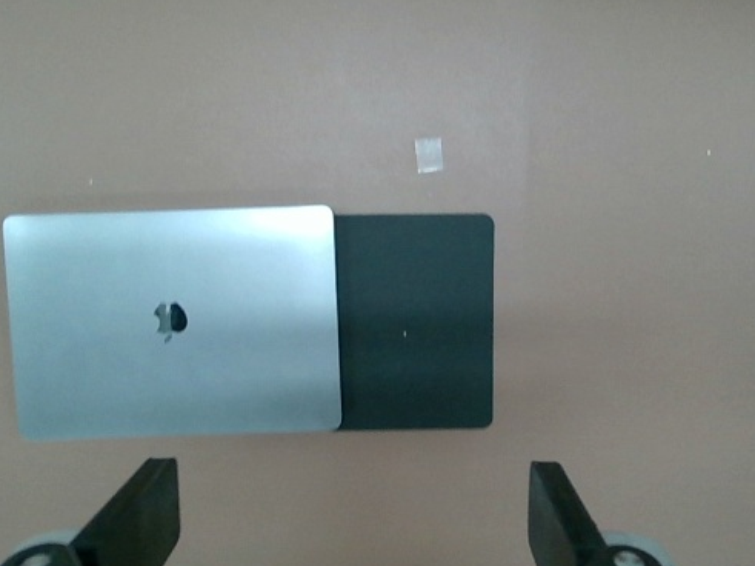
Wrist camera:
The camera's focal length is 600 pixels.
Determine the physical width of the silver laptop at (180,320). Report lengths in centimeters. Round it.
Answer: 21 cm.
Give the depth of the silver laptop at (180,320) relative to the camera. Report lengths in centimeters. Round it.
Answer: 55 cm.
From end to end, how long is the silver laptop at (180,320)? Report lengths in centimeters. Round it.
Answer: 30 cm.
